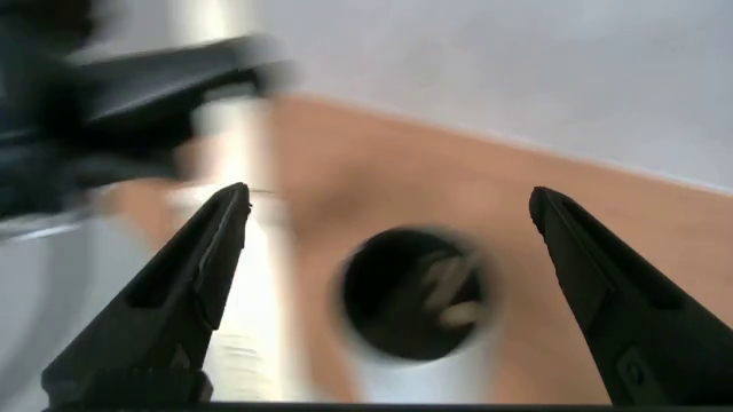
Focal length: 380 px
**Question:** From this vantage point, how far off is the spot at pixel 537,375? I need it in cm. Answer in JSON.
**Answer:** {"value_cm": 46.0}

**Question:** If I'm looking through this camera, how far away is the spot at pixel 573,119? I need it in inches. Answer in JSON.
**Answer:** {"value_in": 25.8}

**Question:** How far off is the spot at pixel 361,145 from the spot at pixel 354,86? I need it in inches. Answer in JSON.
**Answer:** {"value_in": 6.3}

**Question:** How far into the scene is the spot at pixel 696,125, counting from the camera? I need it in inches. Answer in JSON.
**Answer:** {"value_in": 21.6}

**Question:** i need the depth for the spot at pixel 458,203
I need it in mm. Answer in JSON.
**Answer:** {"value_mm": 712}

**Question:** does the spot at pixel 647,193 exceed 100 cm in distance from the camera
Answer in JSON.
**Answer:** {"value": false}

